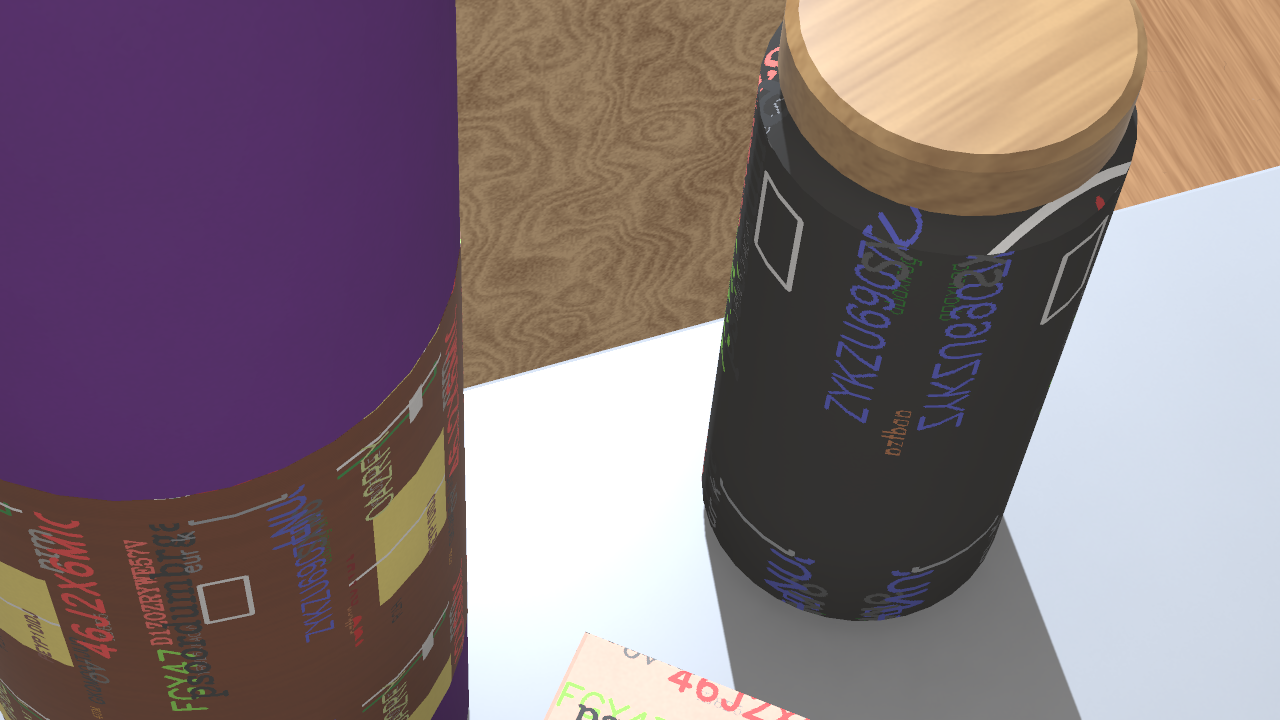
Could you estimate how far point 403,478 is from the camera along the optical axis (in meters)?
0.348

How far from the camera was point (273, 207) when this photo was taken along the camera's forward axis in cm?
27.3

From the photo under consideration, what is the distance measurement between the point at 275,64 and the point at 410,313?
6.8cm

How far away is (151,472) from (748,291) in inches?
5.48

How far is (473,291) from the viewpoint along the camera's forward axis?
3.696 ft

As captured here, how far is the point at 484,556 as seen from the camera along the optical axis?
0.489m

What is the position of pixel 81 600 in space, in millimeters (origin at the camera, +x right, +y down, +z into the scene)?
(-81, 35, 341)

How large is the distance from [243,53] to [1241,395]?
0.322 metres

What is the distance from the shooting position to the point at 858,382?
408 mm

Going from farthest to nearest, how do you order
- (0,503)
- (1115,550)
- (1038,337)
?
(1115,550) → (1038,337) → (0,503)

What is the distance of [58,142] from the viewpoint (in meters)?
0.252

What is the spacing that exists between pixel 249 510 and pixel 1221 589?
24.5 centimetres

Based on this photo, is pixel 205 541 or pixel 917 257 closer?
pixel 205 541

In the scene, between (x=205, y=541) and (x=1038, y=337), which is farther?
(x=1038, y=337)

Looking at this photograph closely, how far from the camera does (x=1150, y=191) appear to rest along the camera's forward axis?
1.444 metres

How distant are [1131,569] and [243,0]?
296mm

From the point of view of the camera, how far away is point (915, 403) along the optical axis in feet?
1.344

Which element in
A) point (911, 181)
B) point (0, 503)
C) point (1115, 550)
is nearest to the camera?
point (0, 503)

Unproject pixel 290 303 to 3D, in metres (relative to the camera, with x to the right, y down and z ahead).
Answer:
(-0.043, -0.007, 0.290)

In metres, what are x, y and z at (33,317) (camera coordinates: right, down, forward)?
(-0.072, -0.005, 0.279)

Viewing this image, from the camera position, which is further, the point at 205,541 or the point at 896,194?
the point at 896,194

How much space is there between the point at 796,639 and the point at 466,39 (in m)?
0.538

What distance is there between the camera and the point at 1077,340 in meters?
0.527
